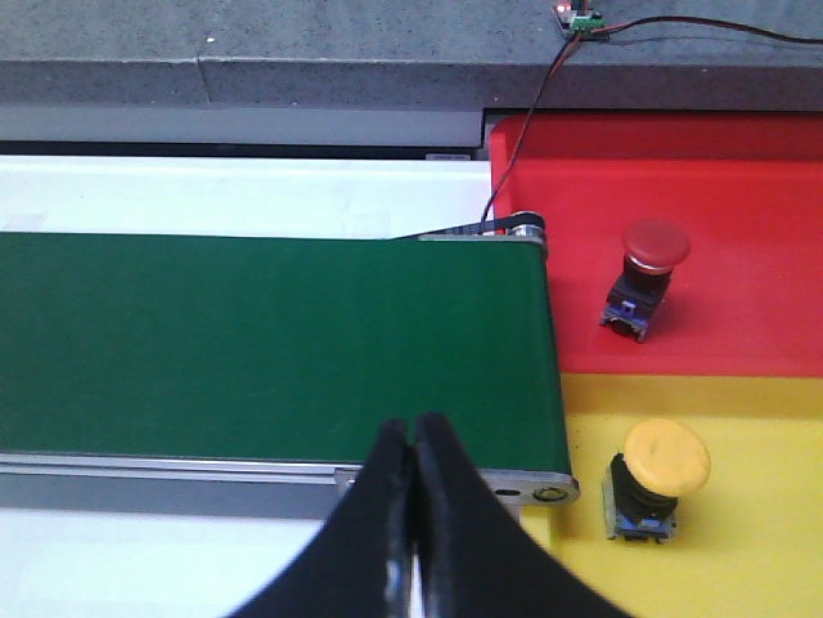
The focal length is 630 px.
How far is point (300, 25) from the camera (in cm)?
51.5
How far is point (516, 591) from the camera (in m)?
0.063
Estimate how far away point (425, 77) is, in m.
0.485
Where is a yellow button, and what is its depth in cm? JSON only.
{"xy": [664, 453], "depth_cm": 29.1}
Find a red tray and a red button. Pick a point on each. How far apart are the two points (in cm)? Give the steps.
Red tray: at (736, 177), depth ≈ 52.2 cm
Red button: at (659, 245), depth ≈ 36.9 cm
Offset in the image plane ≈ 14.0 cm
Depth offset = 52.2 − 36.9 = 15.3 cm
Distance = √(offset in the image plane² + depth offset²) = √(14.0² + 15.3²) = 20.7 cm
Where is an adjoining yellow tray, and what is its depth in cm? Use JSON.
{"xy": [743, 556], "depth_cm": 33.1}
